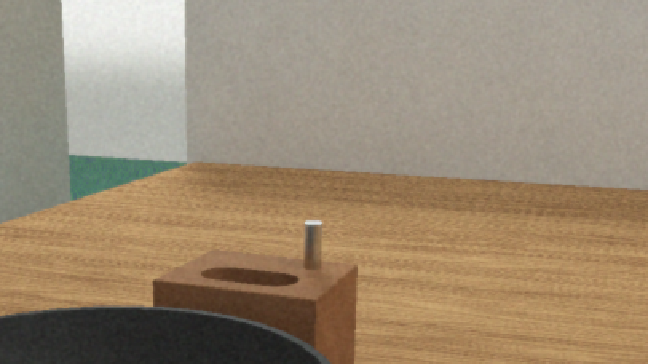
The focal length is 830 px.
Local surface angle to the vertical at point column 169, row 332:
20°
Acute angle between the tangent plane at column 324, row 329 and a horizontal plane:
90°
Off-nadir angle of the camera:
81°
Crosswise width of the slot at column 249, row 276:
0.8 inches
